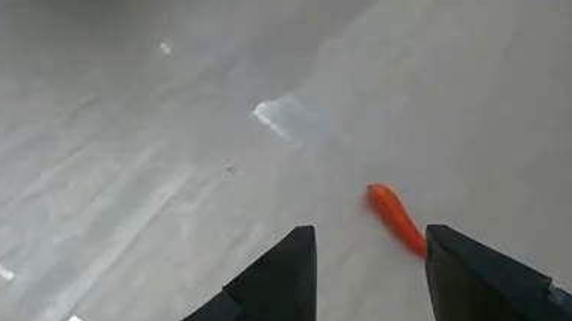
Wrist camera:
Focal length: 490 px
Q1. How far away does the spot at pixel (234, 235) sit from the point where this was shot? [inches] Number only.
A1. 11.1

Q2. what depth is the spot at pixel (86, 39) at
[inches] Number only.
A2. 12.1

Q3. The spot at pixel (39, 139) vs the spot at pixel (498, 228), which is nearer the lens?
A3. spot at pixel (39, 139)

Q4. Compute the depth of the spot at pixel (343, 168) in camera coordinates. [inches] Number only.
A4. 12.4

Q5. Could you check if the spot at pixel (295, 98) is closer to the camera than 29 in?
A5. yes

